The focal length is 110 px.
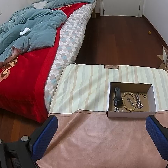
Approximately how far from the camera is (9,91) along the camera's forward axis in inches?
20.90

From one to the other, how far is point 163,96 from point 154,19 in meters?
1.735

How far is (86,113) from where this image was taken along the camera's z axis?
16.48 inches

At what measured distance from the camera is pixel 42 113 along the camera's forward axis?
0.541 metres

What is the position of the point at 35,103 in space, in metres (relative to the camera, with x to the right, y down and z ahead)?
(-0.253, 0.098, 0.511)

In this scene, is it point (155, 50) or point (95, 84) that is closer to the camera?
point (95, 84)

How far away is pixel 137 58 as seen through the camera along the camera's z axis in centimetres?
115.0

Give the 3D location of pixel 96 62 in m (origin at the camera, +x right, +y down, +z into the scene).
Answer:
(0.139, -0.249, 1.216)

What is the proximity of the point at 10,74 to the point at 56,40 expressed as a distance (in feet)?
1.282

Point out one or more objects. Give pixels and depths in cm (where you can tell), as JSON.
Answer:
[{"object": "open white cardboard box", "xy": [126, 115], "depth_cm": 35.3}, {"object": "wooden bead bracelet", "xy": [129, 101]}, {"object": "bed", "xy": [17, 63], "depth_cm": 63.6}, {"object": "silver chain", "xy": [138, 102]}, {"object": "black wristband", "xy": [117, 98], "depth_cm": 38.8}]

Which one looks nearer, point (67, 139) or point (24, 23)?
point (67, 139)

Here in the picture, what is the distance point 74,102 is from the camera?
18.11 inches

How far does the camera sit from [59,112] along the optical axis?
0.445 m

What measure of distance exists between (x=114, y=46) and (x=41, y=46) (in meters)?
0.987

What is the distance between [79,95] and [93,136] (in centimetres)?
18.7

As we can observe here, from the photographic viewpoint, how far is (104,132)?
1.213 ft

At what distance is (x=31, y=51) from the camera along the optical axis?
0.687 metres

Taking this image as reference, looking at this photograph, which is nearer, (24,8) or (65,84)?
(65,84)
